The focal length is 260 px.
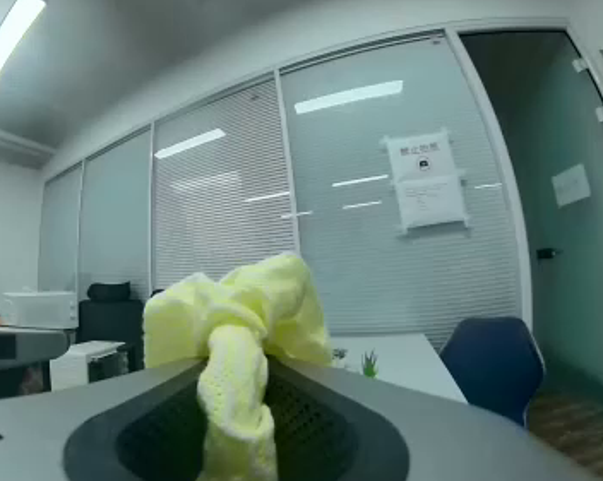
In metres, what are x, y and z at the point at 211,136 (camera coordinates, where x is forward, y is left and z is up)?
(1.660, 0.615, 0.748)

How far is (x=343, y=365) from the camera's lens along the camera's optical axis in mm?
873

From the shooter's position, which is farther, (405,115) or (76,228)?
(76,228)

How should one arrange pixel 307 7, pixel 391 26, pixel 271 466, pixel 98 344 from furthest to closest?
pixel 307 7, pixel 391 26, pixel 98 344, pixel 271 466

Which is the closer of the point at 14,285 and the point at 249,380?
the point at 249,380

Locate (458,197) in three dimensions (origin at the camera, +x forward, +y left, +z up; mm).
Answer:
(1242, -789, 202)

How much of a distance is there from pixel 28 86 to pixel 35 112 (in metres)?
0.43

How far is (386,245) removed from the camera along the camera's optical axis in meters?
1.32

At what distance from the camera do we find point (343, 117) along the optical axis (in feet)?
4.68

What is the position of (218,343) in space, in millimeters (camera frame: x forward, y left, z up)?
(96, 32, -42)

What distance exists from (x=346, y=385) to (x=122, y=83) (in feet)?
10.47

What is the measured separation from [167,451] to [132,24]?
280.5cm

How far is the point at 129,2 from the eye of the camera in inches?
52.03

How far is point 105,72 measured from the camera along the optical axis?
1829 mm

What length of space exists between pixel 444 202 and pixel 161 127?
2.08m

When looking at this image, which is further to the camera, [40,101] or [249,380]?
[40,101]

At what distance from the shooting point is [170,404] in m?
0.07

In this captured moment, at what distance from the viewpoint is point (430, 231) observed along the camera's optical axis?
1.27m

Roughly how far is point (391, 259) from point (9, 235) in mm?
3912

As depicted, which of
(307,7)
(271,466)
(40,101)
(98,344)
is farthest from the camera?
(40,101)

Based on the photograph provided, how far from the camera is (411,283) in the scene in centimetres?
127.3

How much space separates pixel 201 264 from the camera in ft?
5.17

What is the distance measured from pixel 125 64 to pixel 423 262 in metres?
3.00
